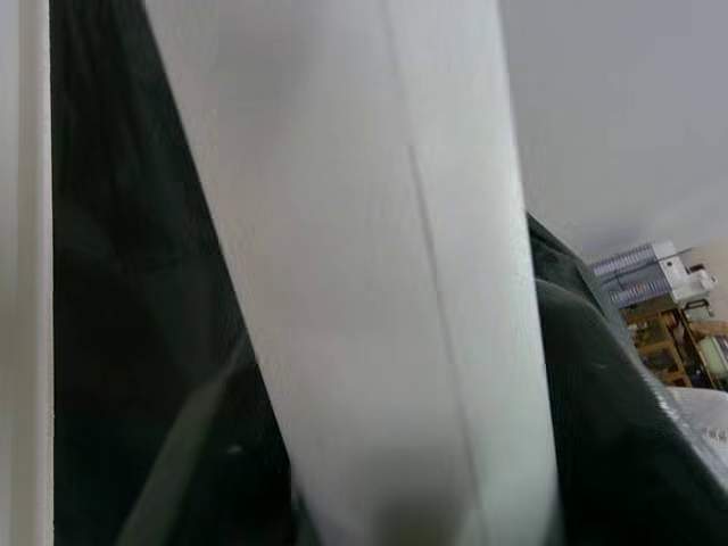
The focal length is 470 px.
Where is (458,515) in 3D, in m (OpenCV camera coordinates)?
(0.010, 0.029, 0.056)

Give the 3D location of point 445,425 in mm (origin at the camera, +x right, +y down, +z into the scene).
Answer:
(8, 18, 54)

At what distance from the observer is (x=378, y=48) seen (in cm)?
5.3

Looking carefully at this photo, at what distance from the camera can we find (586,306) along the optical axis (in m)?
0.07

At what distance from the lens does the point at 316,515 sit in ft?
0.20

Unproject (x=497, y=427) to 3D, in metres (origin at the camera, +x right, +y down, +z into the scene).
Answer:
(0.015, 0.018, 0.054)

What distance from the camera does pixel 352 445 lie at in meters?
0.06

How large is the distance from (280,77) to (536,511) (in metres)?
0.06

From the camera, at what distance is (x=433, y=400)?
0.05 m

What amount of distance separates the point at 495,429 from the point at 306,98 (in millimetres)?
45

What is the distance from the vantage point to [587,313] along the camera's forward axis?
6.5cm

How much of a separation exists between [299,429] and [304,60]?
4.5 centimetres

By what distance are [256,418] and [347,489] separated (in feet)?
0.05

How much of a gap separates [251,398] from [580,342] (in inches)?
1.71

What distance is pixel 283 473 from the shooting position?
0.06 metres

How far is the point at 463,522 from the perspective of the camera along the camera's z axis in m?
0.06

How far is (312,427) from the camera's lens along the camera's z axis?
0.06 meters
